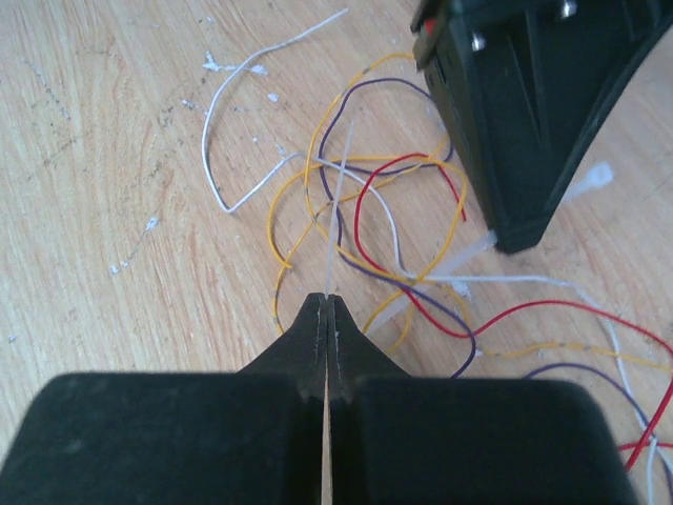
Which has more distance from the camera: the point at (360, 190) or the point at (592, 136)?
The point at (360, 190).

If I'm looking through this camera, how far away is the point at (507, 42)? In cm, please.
13.2 centimetres.

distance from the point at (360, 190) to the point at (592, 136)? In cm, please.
12.4 centimetres.

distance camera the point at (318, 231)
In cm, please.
22.5 centimetres.

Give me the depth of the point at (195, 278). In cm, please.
20.6 centimetres.

